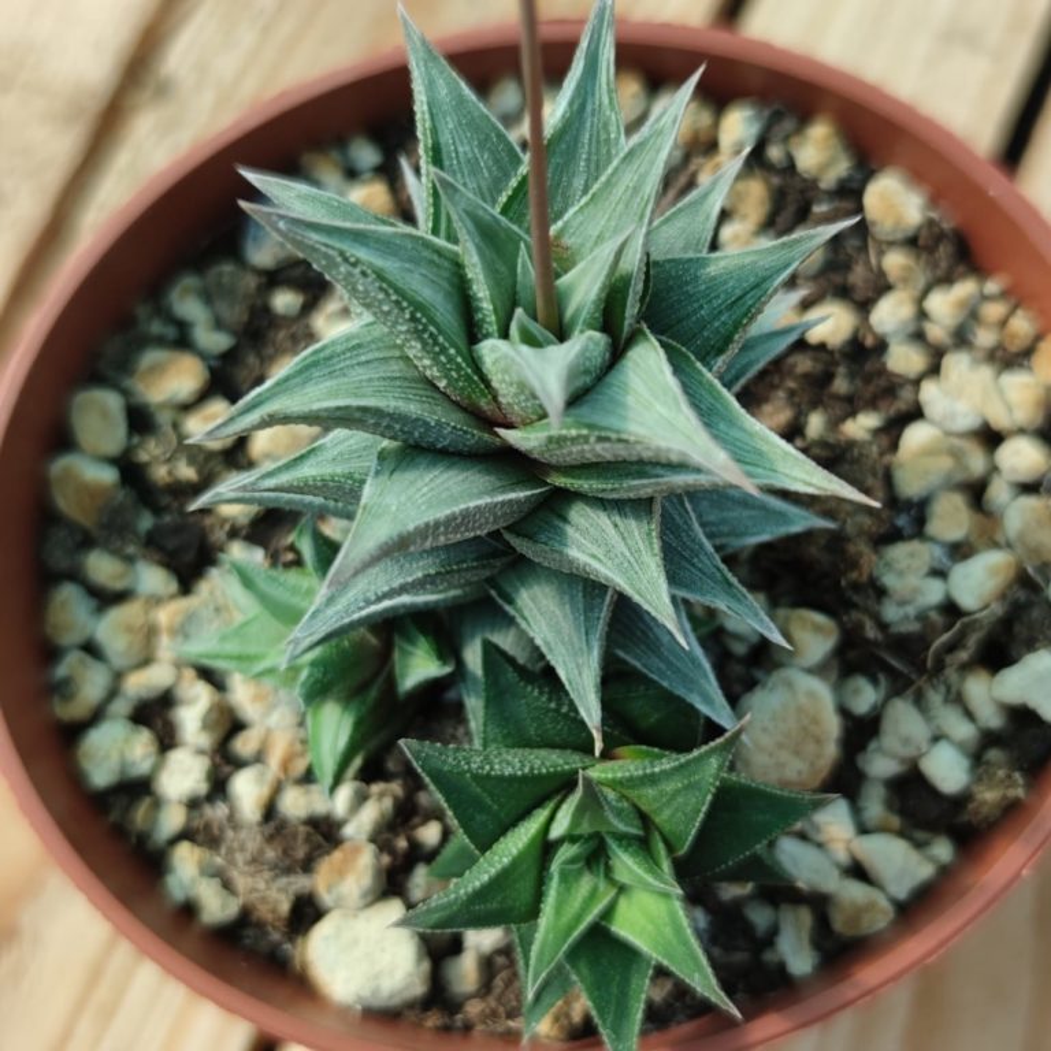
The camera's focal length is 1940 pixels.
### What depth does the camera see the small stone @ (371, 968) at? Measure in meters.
Depth: 0.195 meters.

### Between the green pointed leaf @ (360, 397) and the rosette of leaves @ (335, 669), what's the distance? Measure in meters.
About 0.046 meters apart.

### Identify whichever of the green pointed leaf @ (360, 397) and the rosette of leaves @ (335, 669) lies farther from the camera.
It's the rosette of leaves.

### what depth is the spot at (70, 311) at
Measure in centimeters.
Maybe 20.5 centimeters.

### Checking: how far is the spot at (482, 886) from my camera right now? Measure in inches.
Approximately 6.6 inches.

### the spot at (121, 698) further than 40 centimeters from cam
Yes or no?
No

